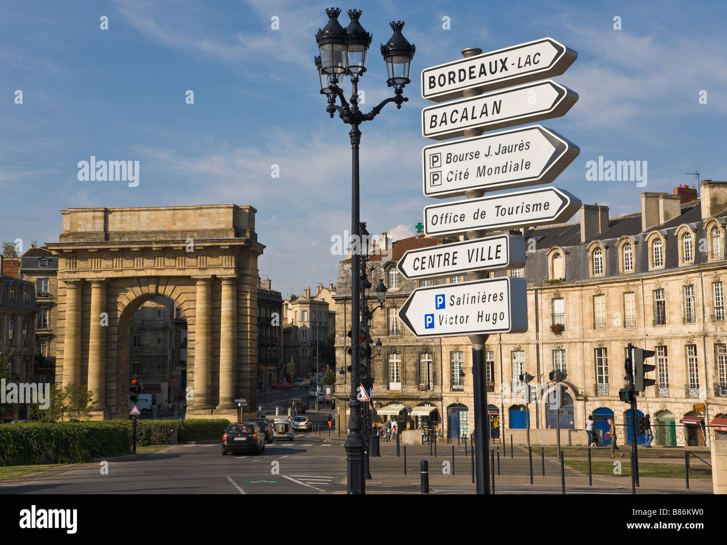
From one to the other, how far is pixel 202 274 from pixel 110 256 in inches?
246

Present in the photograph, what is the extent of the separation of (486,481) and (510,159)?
2.98 m

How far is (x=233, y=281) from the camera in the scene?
157ft

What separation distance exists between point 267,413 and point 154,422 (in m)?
38.5

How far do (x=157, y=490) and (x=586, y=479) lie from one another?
13.1 m

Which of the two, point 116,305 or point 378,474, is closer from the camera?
point 378,474

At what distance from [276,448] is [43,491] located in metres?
18.8

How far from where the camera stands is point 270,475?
930 inches

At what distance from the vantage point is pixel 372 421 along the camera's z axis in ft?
179

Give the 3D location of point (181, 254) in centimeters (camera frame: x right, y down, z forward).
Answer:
(-1161, -115, 4816)

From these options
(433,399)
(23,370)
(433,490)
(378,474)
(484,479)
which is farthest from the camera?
(23,370)

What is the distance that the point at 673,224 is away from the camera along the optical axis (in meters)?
44.7

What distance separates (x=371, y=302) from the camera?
57564 mm

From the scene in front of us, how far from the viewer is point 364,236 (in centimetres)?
2569

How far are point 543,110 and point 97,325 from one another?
1797 inches

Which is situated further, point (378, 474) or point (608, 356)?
point (608, 356)

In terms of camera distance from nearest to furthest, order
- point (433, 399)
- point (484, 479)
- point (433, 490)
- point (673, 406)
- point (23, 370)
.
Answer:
1. point (484, 479)
2. point (433, 490)
3. point (673, 406)
4. point (433, 399)
5. point (23, 370)

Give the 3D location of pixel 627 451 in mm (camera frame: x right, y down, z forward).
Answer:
(12859, 8707, 36815)

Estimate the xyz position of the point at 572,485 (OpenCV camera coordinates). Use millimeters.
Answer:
(5993, 6099, 21641)

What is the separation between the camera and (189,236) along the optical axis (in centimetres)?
4841

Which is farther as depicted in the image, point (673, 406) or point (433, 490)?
point (673, 406)

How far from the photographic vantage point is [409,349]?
54071 mm

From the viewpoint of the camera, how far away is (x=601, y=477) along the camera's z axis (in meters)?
24.6
